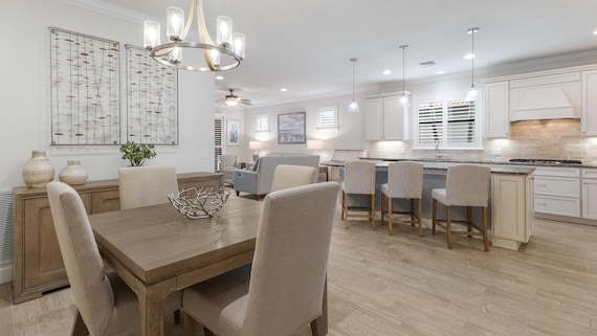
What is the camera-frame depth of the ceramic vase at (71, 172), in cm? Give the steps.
Edge pixels: (58, 174), (87, 174)
Real size across the line of sight: about 26.4 cm
Size in the image = 87 - 58 = 29 px
Focal length: about 290 px
Distance from the camera = focal length * real size / size in the image = 290 * 26.4 / 29 = 264.0 cm
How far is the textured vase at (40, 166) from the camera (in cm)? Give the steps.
Edge pixels: (38, 150), (38, 188)
Real size across the line of sight: about 31.5 cm
Size in the image = 188 - 150 = 38 px
Distance from the camera = focal length * real size / size in the image = 290 * 31.5 / 38 = 240.4 cm
